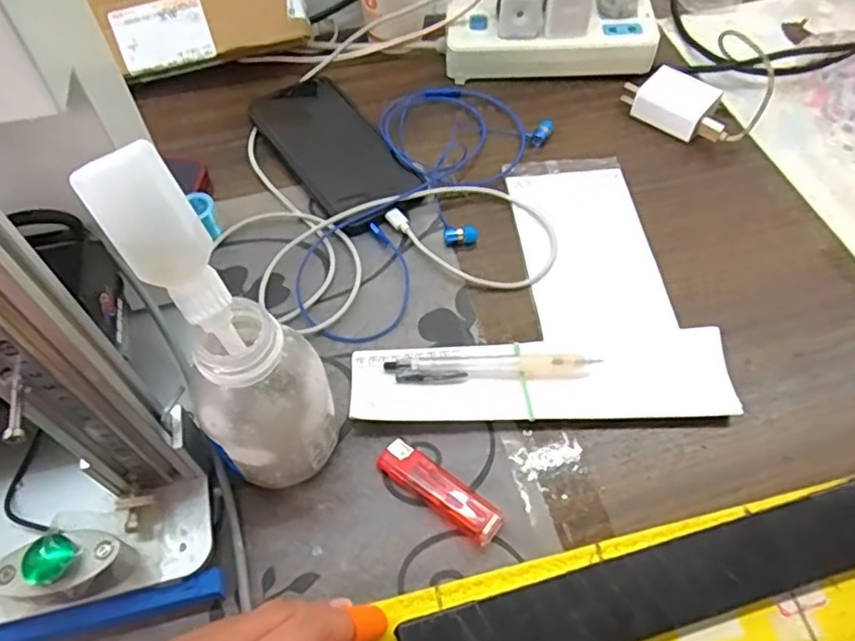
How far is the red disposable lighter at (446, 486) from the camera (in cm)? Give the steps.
Edge pixels: (384, 449), (497, 532)
Actual size ≈ 8.2 cm
Apparent size = √((497 - 384)² + (532 - 449)²) = 140 px
Focal length ≈ 620 px
Depth = focal length × actual size / apparent size = 620 × 8.2 / 140 = 36.3 cm
